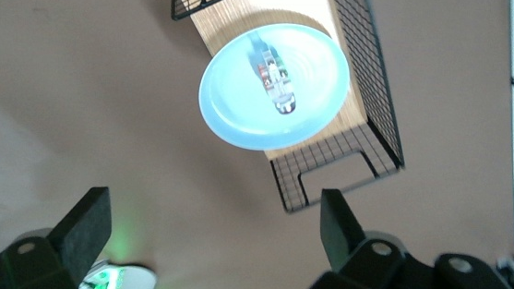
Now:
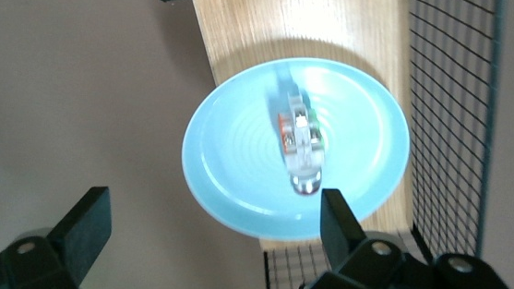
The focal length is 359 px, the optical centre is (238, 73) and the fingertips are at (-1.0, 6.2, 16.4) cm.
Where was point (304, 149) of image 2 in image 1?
[278, 84]
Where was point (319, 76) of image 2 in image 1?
[279, 34]
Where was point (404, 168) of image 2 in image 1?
[349, 83]
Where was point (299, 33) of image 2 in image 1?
[259, 8]
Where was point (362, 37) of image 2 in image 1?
[302, 2]
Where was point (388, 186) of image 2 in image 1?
[342, 96]
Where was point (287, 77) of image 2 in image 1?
[258, 39]
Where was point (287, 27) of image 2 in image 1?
[250, 6]
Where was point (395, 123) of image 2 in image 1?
[335, 54]
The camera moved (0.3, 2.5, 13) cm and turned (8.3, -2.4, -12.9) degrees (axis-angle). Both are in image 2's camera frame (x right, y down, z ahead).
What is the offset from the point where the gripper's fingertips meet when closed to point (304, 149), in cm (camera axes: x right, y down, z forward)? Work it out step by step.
In image 1: (278, 84)
Lens distortion: small
Corrected for the turn = (278, 84) rotated by (-8.3, 2.4, 12.9) degrees = (285, 147)
Parallax in x = 285 - 304 = -19 px
Pixels from centre = 285 - 238 = 47 px
Depth = (focal length * move right - pixels from centre * move ahead) / parallax = (359 * 0.3 - 47 * 13) / (-19) = (107.7 - 611) / (-19) = -503.3 / (-19) = 26.5 cm
Right of the camera = (x - centre x) * depth / focal length = (304 - 238) * 26.5 / 359 = 4.9 cm
Down from the camera = (y - centre y) * depth / focal length = (149 - 73) * 26.5 / 359 = 5.6 cm
From the fingertips = (right, down, depth) - fingertips = (4.9, 5.6, 26.5) - (-1.0, 6.2, 16.4) = (5.9, -0.6, 10.1) cm
Between the fingers? no
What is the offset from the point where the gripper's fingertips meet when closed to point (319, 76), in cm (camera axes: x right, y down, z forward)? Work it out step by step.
In image 1: (279, 34)
Lens distortion: small
Corrected for the turn = (279, 34) rotated by (-8.3, 2.4, 12.9) degrees = (296, 98)
Parallax in x = 296 - 319 = -23 px
Pixels from centre = 296 - 238 = 58 px
Depth = (focal length * move right - pixels from centre * move ahead) / parallax = (359 * 0.3 - 58 * 13) / (-23) = (107.7 - 754) / (-23) = -646.3 / (-23) = 28.1 cm
Right of the camera = (x - centre x) * depth / focal length = (319 - 238) * 28.1 / 359 = 6.3 cm
Down from the camera = (y - centre y) * depth / focal length = (76 - 73) * 28.1 / 359 = 0.2 cm
From the fingertips = (right, down, depth) - fingertips = (6.3, 0.2, 28.1) - (-1.0, 6.2, 16.4) = (7.3, -6.0, 11.7) cm
Between the fingers? no
